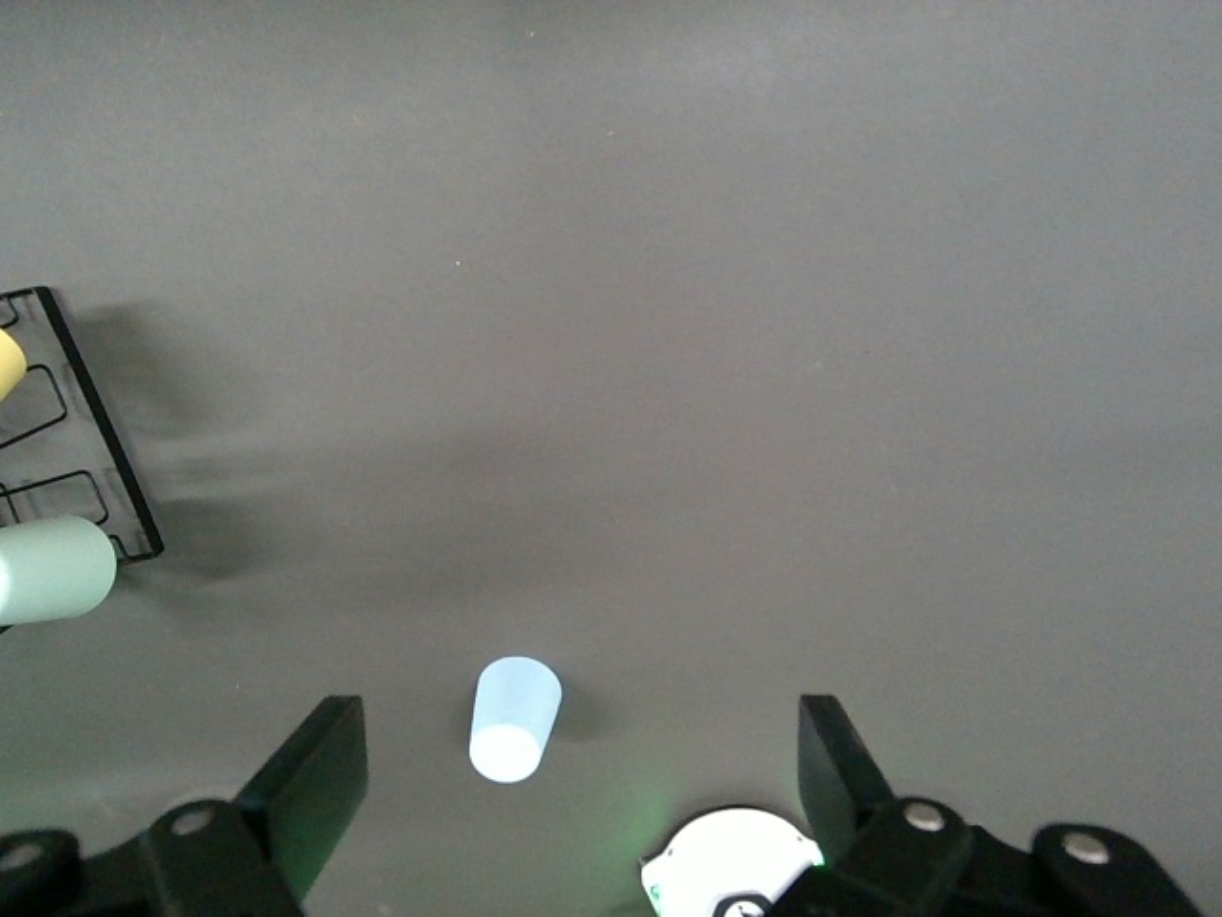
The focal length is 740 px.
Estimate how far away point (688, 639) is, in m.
0.65
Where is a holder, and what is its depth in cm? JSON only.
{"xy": [79, 440], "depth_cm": 59.3}
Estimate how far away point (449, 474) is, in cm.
60.1
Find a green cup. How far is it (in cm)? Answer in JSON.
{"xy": [56, 572], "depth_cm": 50.0}
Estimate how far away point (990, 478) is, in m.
0.60
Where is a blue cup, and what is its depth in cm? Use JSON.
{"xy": [516, 717], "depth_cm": 59.2}
